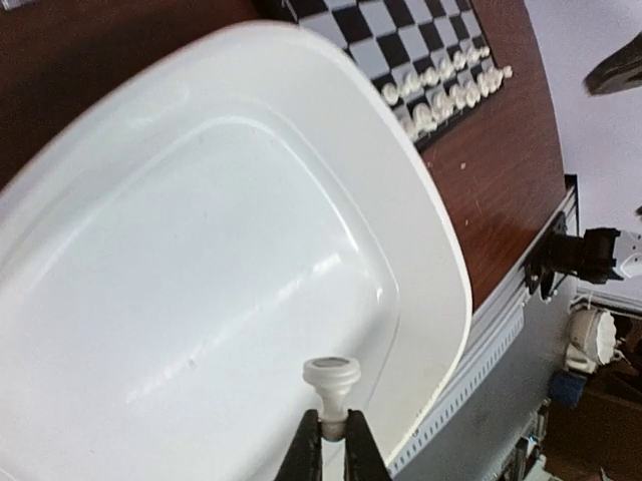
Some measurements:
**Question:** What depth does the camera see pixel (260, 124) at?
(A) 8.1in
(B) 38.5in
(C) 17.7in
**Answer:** A

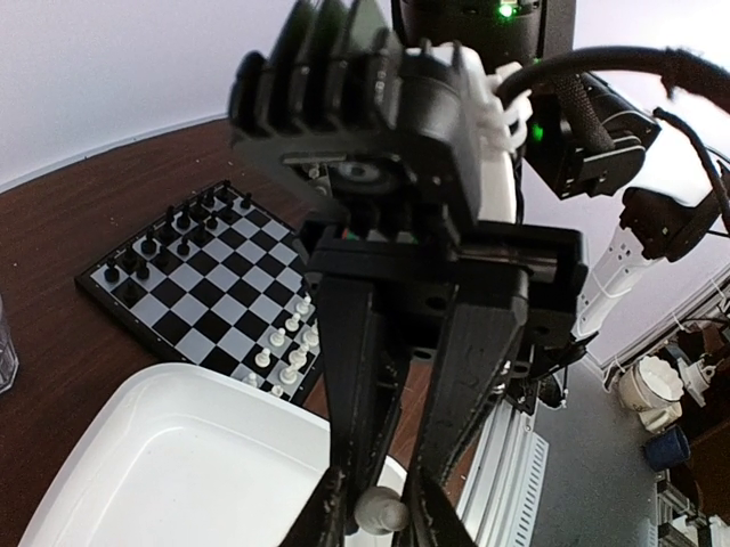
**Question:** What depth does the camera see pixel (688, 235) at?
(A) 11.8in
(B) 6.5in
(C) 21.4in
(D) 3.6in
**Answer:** A

